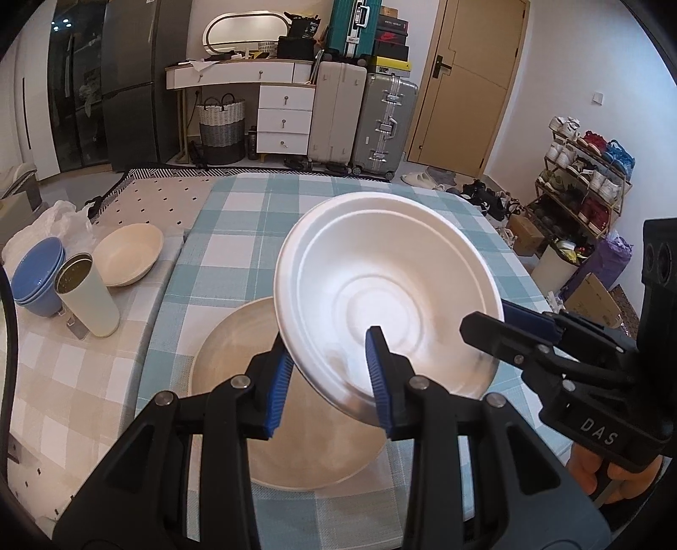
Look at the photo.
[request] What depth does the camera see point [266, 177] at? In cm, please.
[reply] Around 70.3 cm
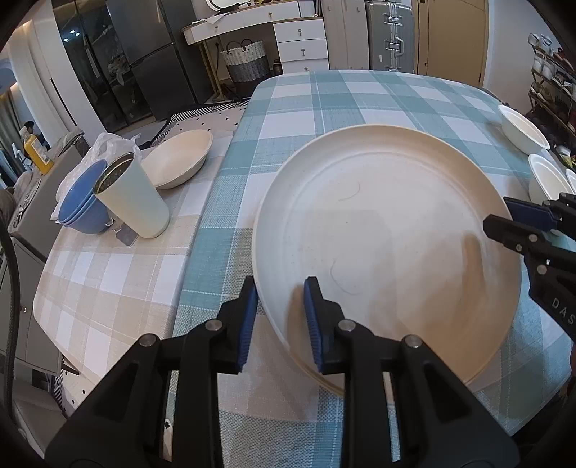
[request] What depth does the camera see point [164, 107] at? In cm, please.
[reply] Around 185.5 cm
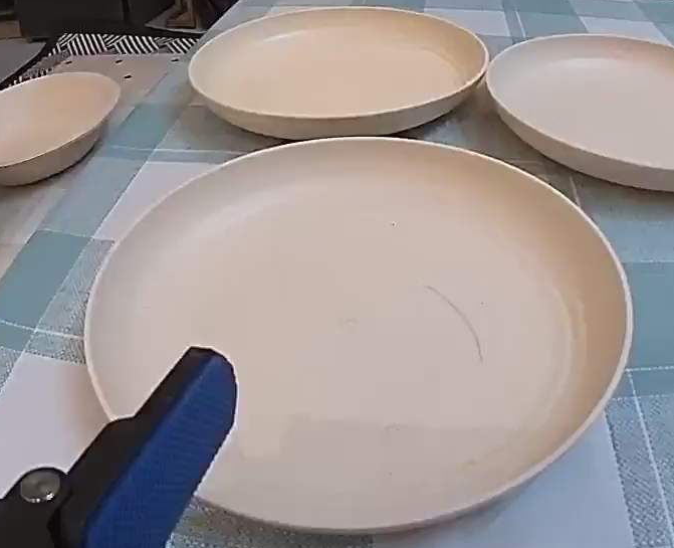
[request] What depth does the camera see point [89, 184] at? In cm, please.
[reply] Around 37.4 cm
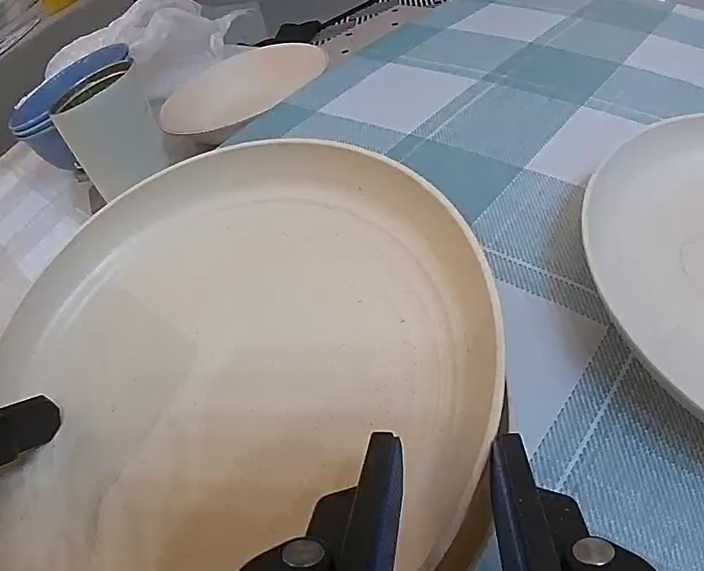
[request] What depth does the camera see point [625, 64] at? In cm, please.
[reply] Around 33.5 cm
